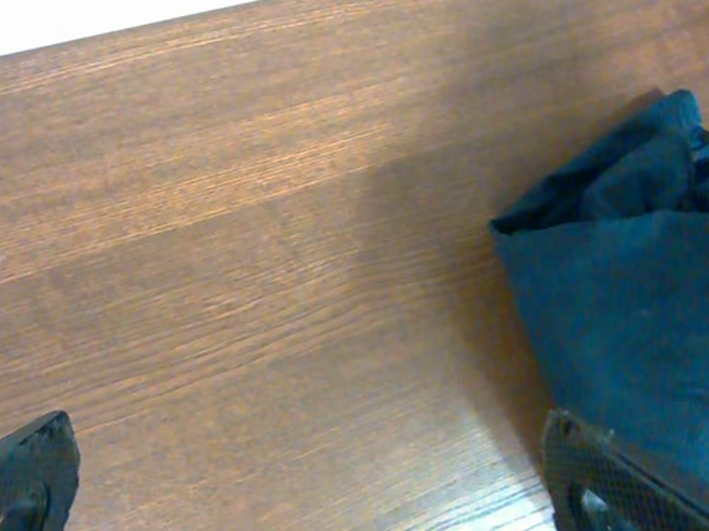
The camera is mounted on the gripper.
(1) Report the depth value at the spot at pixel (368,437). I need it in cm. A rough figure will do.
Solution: It's roughly 32 centimeters from the lens.
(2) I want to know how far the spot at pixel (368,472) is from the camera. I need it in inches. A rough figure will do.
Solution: Roughly 12 inches.
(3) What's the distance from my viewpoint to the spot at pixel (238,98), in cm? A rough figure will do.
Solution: It's roughly 33 centimeters from the lens.
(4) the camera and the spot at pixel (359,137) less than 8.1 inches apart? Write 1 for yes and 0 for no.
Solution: 0
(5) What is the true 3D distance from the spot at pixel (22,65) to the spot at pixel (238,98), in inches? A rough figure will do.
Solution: My estimate is 6 inches.
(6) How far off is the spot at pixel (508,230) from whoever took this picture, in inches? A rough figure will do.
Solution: About 14 inches from the camera.
